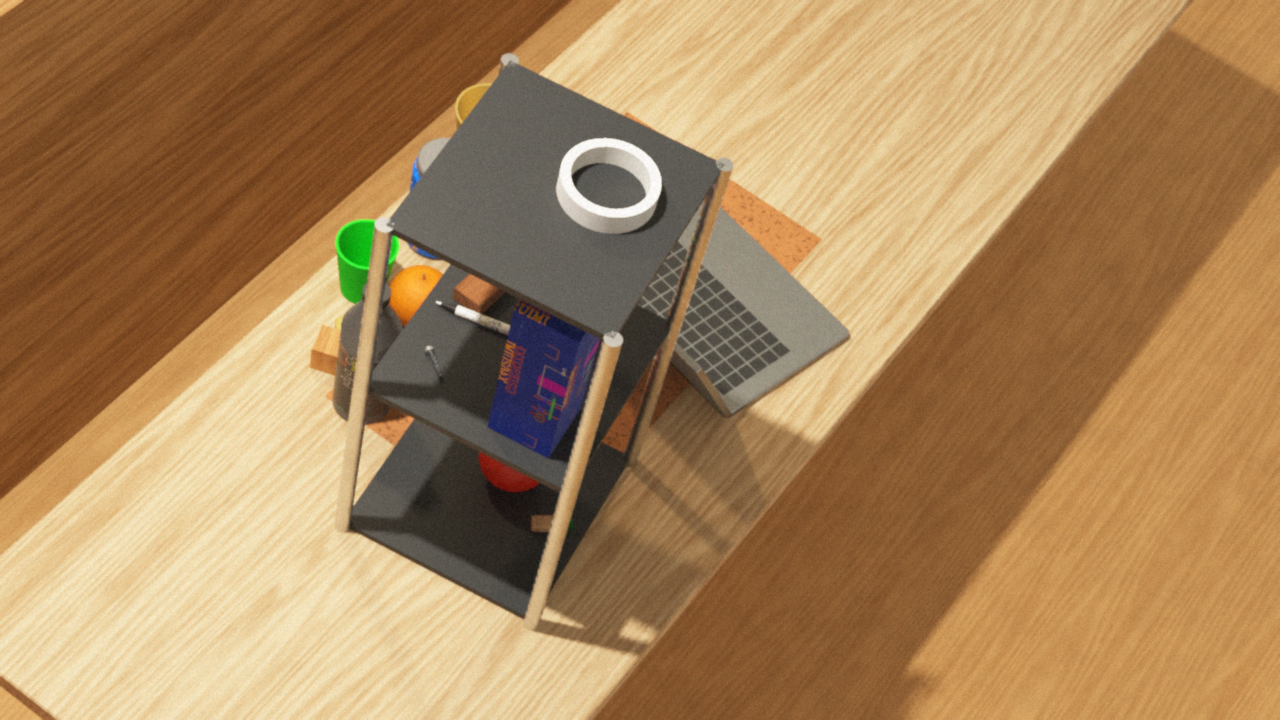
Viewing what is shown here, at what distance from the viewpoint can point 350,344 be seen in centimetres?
240.4

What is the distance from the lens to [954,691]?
10.388 feet

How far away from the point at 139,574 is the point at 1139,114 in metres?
2.20

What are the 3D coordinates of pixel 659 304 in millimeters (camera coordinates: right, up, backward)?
(23, 66, -2675)

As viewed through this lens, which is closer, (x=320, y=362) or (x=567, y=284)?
(x=567, y=284)

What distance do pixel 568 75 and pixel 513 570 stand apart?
0.75 metres

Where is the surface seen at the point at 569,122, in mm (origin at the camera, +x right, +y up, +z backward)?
(-67, 226, -2135)

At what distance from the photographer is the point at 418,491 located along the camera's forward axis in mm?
2466

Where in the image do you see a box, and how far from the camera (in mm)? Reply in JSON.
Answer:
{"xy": [541, 378], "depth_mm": 2124}

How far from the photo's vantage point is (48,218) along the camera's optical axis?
273.1cm

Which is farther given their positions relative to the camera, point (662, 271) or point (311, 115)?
point (311, 115)

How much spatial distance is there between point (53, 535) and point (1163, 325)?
1.96 m

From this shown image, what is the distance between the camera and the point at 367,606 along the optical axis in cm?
238.1

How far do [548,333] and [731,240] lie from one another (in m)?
0.72

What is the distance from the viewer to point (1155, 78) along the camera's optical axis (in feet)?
13.06

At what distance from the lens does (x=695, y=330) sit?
2.66m

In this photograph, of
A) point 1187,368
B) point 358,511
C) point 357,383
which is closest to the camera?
point 357,383

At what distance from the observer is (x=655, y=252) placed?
2.06 metres
